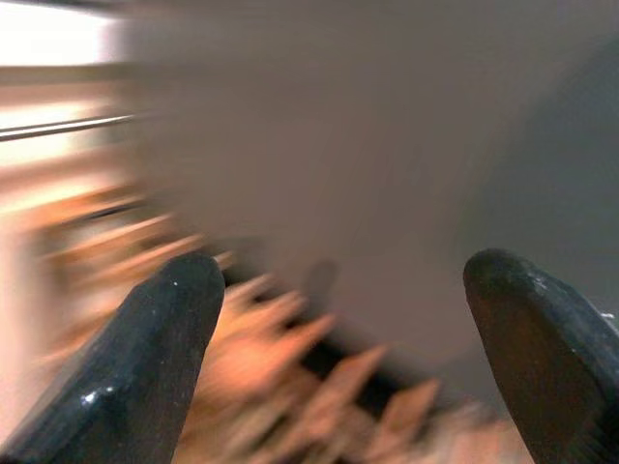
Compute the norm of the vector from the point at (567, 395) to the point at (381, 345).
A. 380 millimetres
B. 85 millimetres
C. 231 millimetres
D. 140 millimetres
C.
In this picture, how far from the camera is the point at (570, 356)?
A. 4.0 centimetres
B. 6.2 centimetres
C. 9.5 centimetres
B.
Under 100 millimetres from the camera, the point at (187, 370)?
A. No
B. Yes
B.
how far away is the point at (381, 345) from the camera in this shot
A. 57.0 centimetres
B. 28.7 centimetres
B.
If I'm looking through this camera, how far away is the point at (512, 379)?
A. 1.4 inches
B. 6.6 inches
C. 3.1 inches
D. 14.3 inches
C.
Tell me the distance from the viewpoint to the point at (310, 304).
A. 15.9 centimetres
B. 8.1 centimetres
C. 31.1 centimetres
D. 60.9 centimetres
C.
